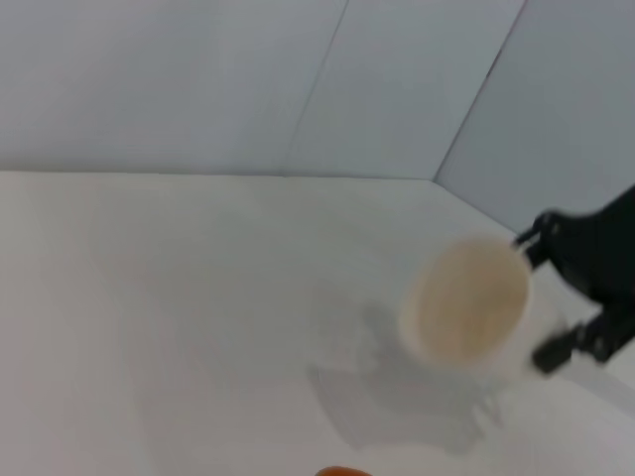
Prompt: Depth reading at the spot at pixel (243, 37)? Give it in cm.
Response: The spot at pixel (243, 37) appears at a camera distance of 54.0cm.

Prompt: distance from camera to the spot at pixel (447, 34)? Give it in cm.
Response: The estimated depth of the spot at pixel (447, 34) from the camera is 78.7cm.

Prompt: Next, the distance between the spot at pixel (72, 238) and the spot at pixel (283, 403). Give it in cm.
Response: The spot at pixel (283, 403) lies at a distance from the spot at pixel (72, 238) of about 17.8cm.

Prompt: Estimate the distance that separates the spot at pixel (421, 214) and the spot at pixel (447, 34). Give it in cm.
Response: The distance separating the spot at pixel (421, 214) and the spot at pixel (447, 34) is roughly 23.5cm.

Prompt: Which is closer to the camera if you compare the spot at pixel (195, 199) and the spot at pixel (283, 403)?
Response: Comparing the spot at pixel (195, 199) with the spot at pixel (283, 403), the nearer to the camera is the spot at pixel (283, 403).

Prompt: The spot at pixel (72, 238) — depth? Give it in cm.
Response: The camera sees the spot at pixel (72, 238) at a depth of 40.1cm.

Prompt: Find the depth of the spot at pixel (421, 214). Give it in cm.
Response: The camera's distance to the spot at pixel (421, 214) comes out to 80.5cm.

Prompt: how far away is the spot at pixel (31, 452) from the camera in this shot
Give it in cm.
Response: The estimated depth of the spot at pixel (31, 452) from the camera is 25.2cm.

